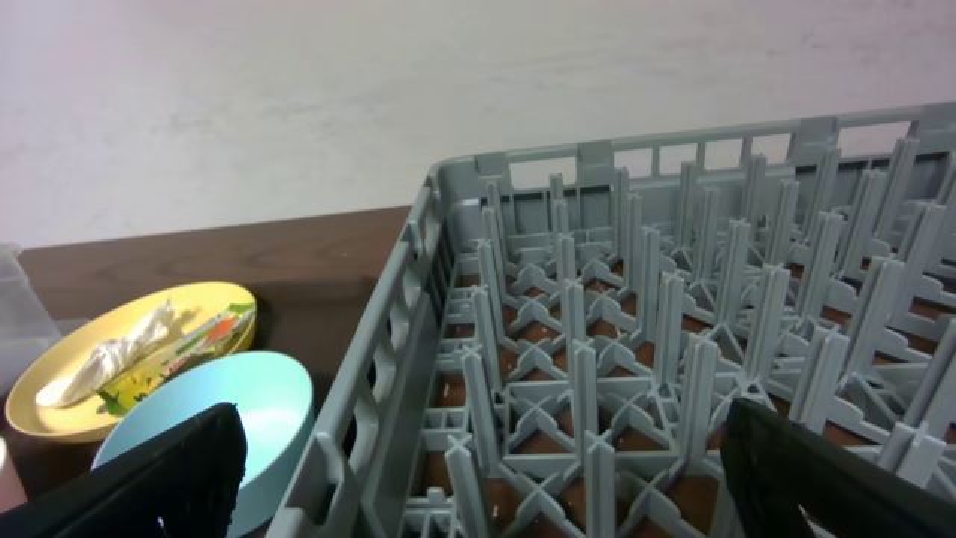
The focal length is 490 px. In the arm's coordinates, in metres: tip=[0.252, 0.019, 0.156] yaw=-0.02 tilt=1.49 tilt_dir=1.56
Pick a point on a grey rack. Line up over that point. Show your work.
Grey rack: pixel (605, 299)
Going straight down, the gripper lands: below the picture
Offset right in the picture ≈ 0.076 m
Offset up in the picture ≈ 0.241 m
Picture right, in the arm's axes = (cos(yaw), sin(yaw)) = (cos(-0.02), sin(-0.02)) = (1.000, -0.020)
Picture up, in the arm's axes = (-sin(yaw), cos(yaw)) = (0.020, 1.000)
Move = offset right * picture right + offset up * picture up = 0.076 * (1.000, -0.020) + 0.241 * (0.020, 1.000) = (0.081, 0.239) m
Goal = tip + move = (0.252, 0.019) + (0.081, 0.239) = (0.333, 0.258) m
Distance to move = sqrt(0.081^2 + 0.239^2) = 0.252 m
Already lined up (within 0.02 m)? 0.252 >= 0.02, so no
